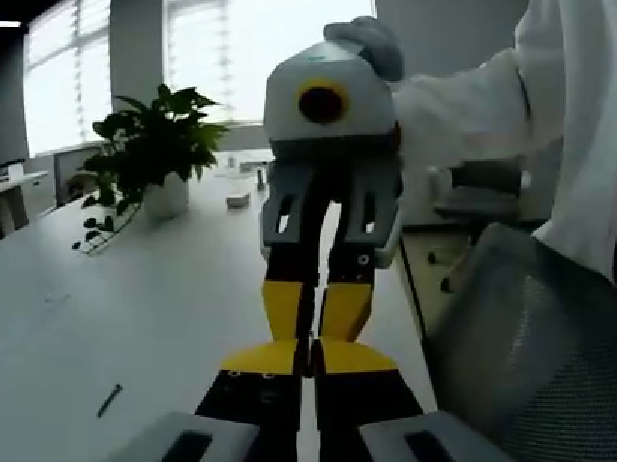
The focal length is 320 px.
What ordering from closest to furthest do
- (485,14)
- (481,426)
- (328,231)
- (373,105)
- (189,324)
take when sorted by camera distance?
(373,105), (481,426), (189,324), (328,231), (485,14)

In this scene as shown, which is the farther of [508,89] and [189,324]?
[189,324]

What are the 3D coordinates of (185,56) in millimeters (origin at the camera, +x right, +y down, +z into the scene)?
(-1038, -1448, 2223)

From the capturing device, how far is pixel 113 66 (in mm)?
2251

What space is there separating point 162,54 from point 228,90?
0.713 m

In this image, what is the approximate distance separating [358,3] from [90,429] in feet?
8.769

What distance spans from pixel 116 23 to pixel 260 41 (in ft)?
4.940

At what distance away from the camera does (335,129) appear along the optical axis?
0.559ft

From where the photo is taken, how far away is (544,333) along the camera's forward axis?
0.205 metres

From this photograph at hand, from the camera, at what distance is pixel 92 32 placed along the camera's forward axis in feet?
7.318

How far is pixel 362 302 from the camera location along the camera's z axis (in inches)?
5.69

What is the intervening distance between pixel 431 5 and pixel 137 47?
2520mm

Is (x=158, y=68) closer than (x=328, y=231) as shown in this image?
No

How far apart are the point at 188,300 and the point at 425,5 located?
2.534m

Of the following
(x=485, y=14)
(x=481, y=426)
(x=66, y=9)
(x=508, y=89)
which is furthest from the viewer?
(x=66, y=9)

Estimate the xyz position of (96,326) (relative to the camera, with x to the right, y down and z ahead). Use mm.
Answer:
(-311, 150, 381)

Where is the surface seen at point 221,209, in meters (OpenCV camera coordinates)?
(-0.242, -0.059, 0.862)

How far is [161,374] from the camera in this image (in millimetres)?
313

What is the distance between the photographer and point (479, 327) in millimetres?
277

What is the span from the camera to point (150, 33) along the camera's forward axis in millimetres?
2117

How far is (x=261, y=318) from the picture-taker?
41.5 centimetres

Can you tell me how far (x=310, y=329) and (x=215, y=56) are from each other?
262.5cm

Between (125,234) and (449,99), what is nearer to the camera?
(449,99)
